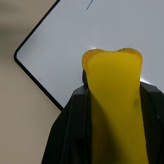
Prompt: How far away does the eraser at (116, 101) sit from the point where this was shot?
Response: about 8.8 cm

Prompt: Tell me the distance between the camera and the point at (56, 55).
Response: about 22.9 cm

Prompt: Give me the range from the camera to the point at (153, 117).
Response: about 7.2 cm

Prompt: Measure the straight-line distance from the point at (40, 53) to the eraser at (116, 101).
Response: about 17.7 cm

Prompt: The point at (153, 117) from the point at (70, 17), distance?
Response: about 19.9 cm

Prompt: hey which is further back, the point at (40, 96) or the point at (152, 101)
Response: the point at (40, 96)

Prompt: Is distance camera to the point at (25, 74) smaller than 40 cm? (yes/no)
Response: yes

Prompt: Quick one: depth of the point at (70, 17)?
Response: about 23.6 cm

